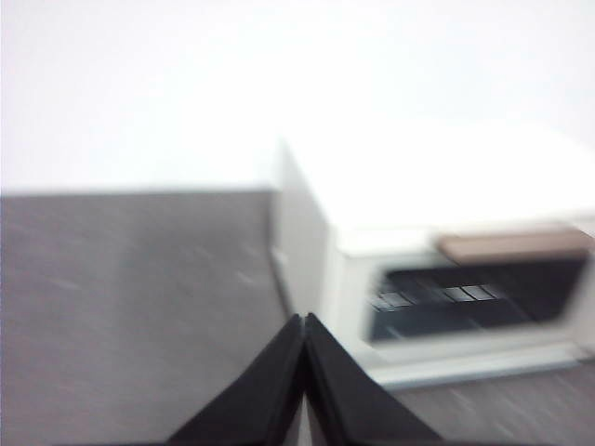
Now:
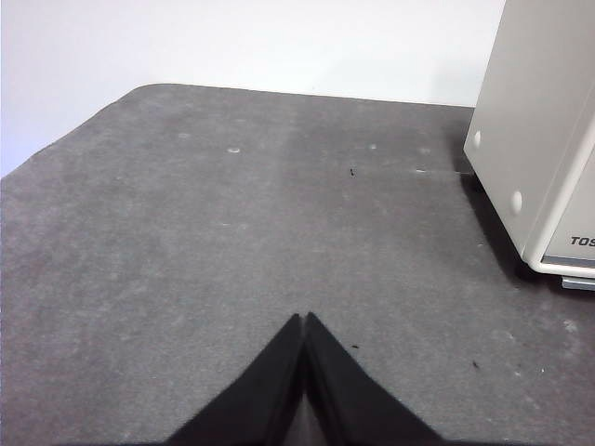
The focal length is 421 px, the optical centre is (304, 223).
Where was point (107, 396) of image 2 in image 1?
out of view
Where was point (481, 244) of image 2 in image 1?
hidden
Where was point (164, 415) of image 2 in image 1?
out of view
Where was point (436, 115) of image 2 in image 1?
[260, 201]
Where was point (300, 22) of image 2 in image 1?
[121, 133]
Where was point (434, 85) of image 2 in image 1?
[256, 172]
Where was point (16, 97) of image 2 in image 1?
out of view
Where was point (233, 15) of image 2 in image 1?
[49, 131]
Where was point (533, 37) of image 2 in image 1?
[293, 201]
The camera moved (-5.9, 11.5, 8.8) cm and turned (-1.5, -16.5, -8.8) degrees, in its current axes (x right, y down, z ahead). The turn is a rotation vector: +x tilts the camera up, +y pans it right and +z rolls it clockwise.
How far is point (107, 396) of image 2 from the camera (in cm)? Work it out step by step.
In image 1: out of view, so can't triangulate
Depth by eye ≈ 23.2 cm
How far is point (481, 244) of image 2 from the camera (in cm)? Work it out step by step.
In image 1: hidden, so can't triangulate
Depth by eye ≈ 37.1 cm
